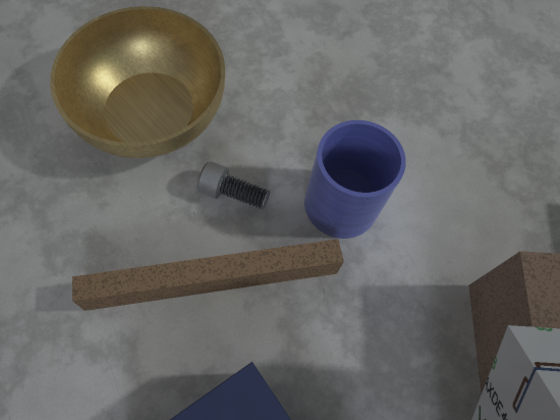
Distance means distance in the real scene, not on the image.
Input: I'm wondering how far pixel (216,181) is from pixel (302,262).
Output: 6 cm
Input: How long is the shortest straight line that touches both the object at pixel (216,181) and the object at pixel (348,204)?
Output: 2 cm
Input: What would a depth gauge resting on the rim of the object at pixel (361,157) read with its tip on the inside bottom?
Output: 4 cm
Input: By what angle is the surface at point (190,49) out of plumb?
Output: 29°
